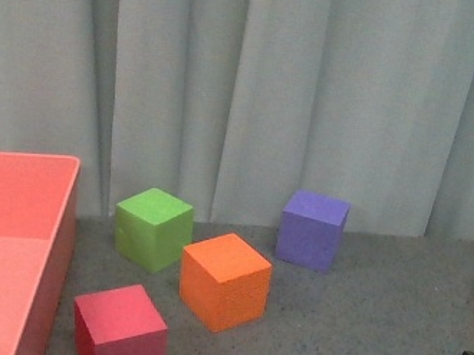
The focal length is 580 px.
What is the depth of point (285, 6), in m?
0.559
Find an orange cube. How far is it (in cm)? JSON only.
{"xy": [223, 272], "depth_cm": 51.6}
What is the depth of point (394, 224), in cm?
70.0
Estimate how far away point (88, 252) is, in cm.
64.5
